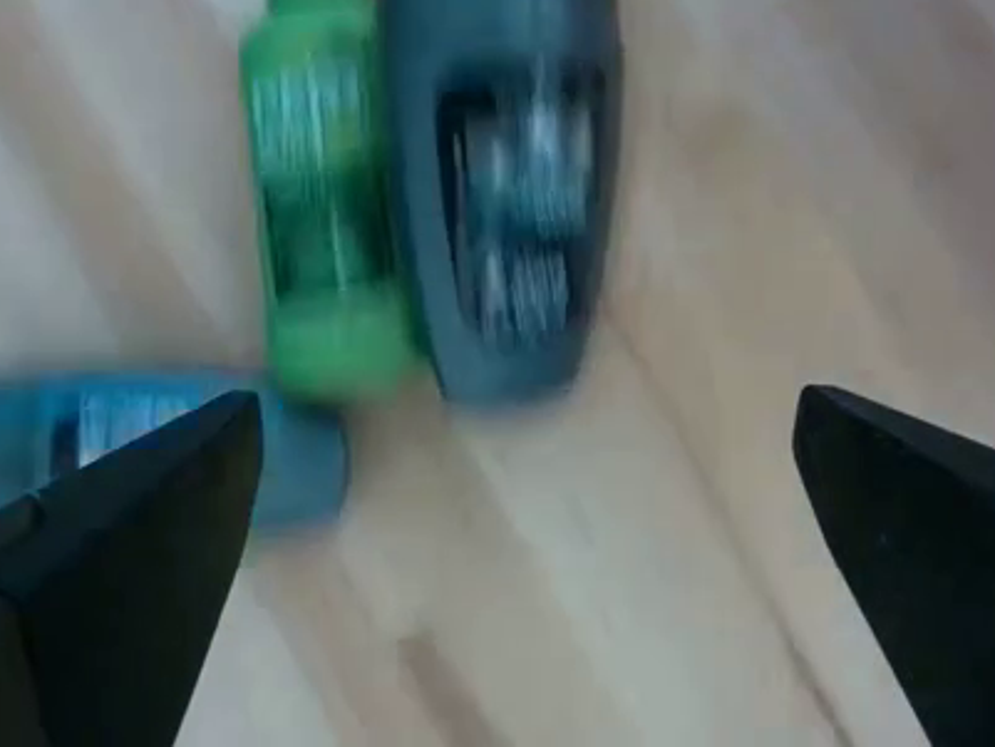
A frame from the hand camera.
Q1. Pulling the bright green tube at (313, 189) to centre it in the picture: is the trailing edge its right or left side?
A1. left

Q2. With left and right reversed by mistake, which of the bright green tube at (313, 189) or the grey oval bottle at (502, 127) would be picked as 'the one on the right'?
A2. the bright green tube

